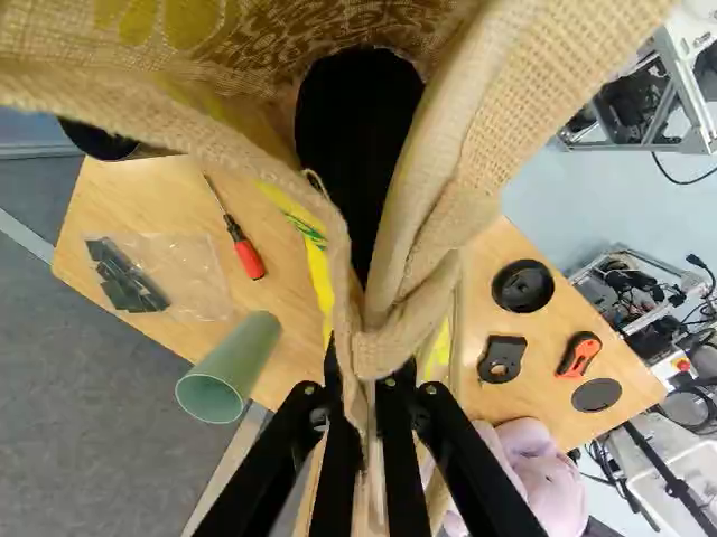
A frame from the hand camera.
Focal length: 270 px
<question>how far apart the red screwdriver at pixel (250, 257) and the spot at pixel (552, 416)</question>
<answer>I get 67.0 centimeters.</answer>
<question>How much farther than the green cylinder at pixel (229, 366) is the spot at pixel (594, 227) from the camera?</question>
<answer>That's about 70.3 centimeters.</answer>
<question>From the camera, how far is the red screwdriver at pixel (250, 257)?</question>
<answer>It's roughly 43.0 centimeters from the lens.</answer>
<question>Which of the spot at pixel (586, 243) and the spot at pixel (247, 470) is the camera farther from?</question>
<answer>The spot at pixel (586, 243) is further.</answer>
<question>What's the length of the vector from the green cylinder at pixel (229, 366) to the spot at pixel (586, 243)?</question>
<answer>I get 133.3 centimeters.</answer>
<question>I want to know how far the spot at pixel (480, 256) is from the camera.</question>
<answer>About 42.1 centimeters from the camera.</answer>
<question>Any idea how far the spot at pixel (480, 256) is from the spot at pixel (594, 227)?</question>
<answer>98.4 centimeters or so.</answer>
